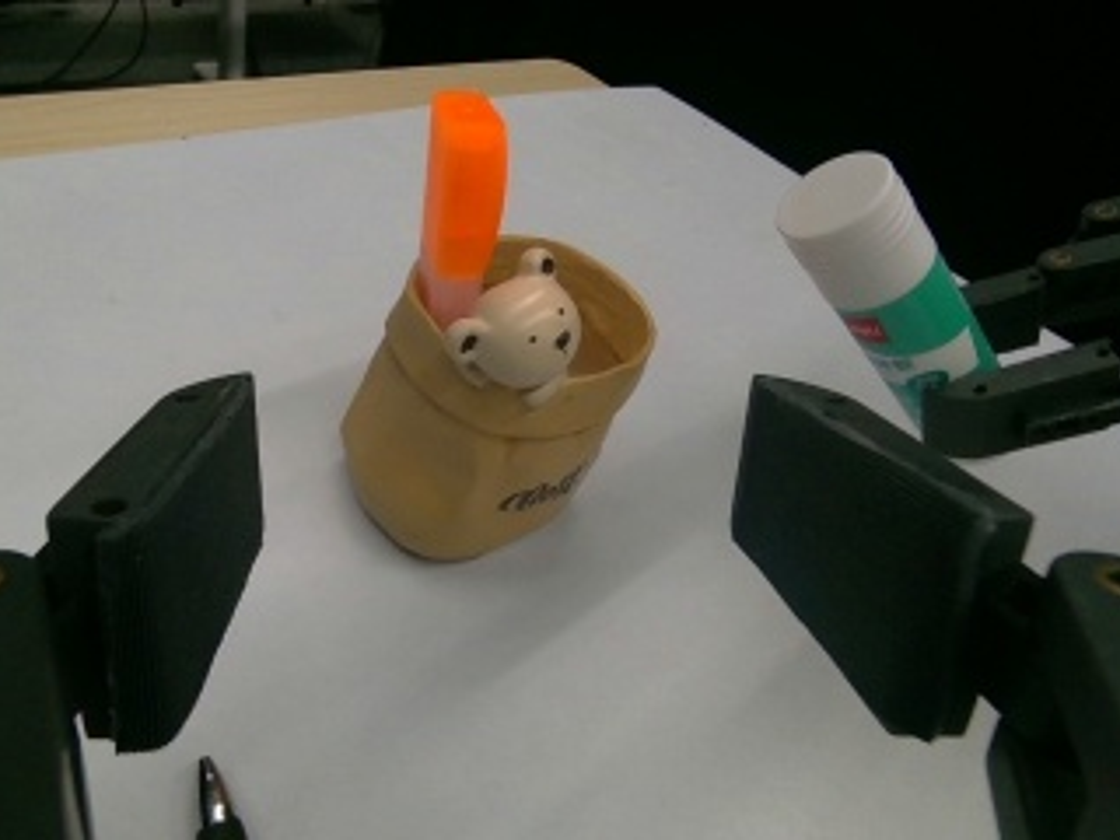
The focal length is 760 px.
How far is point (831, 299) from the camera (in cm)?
18.4
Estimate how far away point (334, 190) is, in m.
0.383
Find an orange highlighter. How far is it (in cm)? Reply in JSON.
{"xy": [460, 218], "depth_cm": 18.4}
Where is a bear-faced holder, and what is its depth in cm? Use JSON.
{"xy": [470, 453], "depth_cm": 20.8}
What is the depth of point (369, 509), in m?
0.241
